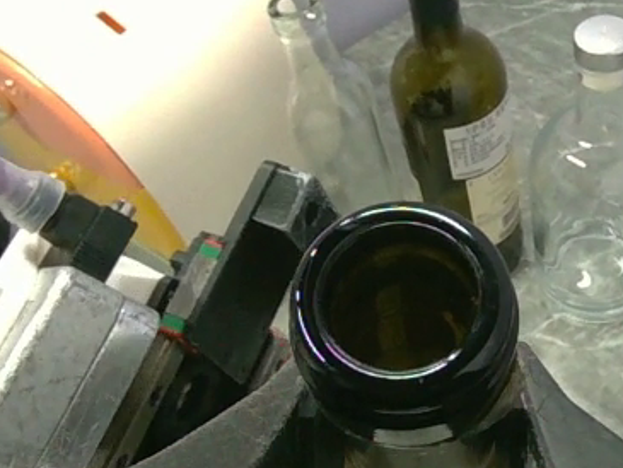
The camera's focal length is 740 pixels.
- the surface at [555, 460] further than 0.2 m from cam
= nope
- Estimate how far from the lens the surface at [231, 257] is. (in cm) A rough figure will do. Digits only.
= 22
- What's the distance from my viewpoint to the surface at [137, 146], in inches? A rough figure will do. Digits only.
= 19
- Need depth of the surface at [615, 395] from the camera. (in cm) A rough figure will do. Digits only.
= 49
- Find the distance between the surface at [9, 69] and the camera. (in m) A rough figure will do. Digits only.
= 0.48
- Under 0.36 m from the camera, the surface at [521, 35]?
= nope
